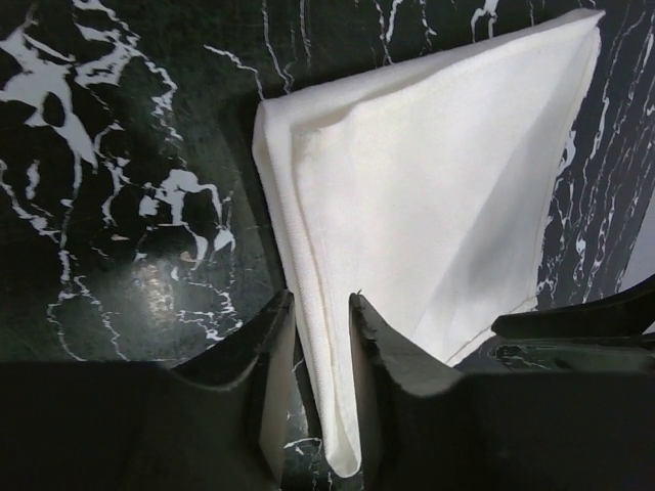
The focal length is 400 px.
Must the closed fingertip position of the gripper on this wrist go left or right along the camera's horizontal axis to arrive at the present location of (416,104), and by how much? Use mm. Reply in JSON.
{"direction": "right", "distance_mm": 43}

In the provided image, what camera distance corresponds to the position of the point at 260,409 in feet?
0.247

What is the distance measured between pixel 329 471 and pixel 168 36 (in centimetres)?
28.5

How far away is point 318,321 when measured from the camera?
209 mm

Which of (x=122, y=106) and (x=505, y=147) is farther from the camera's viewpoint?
(x=505, y=147)

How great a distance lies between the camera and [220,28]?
141 mm

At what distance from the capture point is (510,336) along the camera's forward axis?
29.0 centimetres

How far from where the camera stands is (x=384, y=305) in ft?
0.796

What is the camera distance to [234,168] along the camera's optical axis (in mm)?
163

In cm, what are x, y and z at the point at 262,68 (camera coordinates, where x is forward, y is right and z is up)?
(15.5, -2.6, 7.1)

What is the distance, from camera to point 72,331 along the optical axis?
0.148 meters

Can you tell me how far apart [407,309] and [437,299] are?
0.033 metres

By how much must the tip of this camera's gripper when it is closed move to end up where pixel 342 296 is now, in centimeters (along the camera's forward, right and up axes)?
(6.2, 0.9, -0.5)

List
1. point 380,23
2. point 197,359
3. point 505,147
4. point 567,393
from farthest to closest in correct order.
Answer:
point 505,147
point 380,23
point 197,359
point 567,393

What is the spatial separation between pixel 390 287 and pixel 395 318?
2.7cm

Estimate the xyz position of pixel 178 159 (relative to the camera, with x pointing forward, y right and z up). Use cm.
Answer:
(14.9, -5.6, 3.4)

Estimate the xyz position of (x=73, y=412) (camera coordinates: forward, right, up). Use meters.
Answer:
(0.032, -0.021, -0.013)

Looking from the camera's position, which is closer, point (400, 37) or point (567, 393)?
point (567, 393)

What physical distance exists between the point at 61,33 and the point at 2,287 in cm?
8.3

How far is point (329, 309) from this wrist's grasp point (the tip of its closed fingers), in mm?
55

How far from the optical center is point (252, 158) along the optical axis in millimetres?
166

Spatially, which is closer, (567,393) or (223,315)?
(567,393)

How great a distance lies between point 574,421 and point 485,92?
22.2 cm

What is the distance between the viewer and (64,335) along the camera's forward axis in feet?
0.482

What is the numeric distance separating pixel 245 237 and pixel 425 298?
142mm

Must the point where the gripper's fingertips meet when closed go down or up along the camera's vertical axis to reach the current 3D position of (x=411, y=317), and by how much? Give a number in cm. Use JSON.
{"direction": "down", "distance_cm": 2.6}

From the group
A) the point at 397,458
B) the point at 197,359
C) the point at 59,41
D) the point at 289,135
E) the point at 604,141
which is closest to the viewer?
the point at 397,458
